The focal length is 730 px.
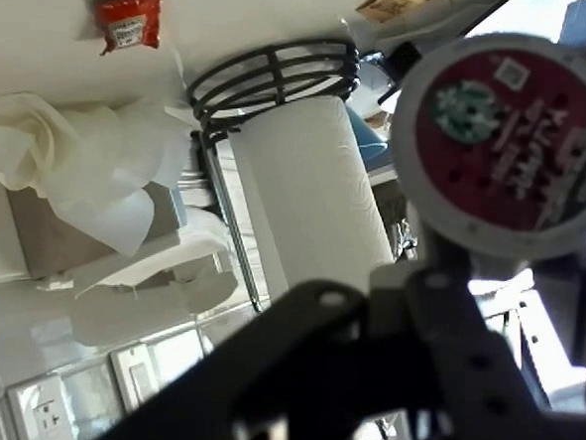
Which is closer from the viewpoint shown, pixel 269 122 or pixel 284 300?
pixel 284 300

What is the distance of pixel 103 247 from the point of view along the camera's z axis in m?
0.676

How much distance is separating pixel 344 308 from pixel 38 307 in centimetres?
65.5

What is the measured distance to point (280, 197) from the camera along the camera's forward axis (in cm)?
62.5

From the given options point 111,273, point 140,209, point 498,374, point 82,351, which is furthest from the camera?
point 82,351

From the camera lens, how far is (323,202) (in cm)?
61.7

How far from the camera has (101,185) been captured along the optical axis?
553 mm

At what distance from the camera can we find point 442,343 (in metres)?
0.101

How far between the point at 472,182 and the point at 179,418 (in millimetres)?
69

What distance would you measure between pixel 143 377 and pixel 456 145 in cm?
76.3

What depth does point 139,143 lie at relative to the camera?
1.897 feet

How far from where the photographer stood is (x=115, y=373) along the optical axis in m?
0.803

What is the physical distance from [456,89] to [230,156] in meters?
0.561

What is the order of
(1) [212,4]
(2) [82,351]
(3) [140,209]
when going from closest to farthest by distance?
1. (1) [212,4]
2. (3) [140,209]
3. (2) [82,351]

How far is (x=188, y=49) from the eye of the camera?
1.791 ft

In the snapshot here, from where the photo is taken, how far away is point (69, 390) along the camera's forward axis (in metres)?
0.731

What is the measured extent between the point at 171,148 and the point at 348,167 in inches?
5.94

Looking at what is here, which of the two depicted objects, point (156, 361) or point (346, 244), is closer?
point (346, 244)

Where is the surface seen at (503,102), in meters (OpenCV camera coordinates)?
(0.040, -0.022, 0.134)

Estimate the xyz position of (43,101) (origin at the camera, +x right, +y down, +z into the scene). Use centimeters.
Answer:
(-18.0, -8.6, 54.3)

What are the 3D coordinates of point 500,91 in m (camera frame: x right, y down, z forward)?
(0.040, -0.024, 0.135)

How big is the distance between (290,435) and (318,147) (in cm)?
51.2

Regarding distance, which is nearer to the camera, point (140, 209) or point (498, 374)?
point (498, 374)
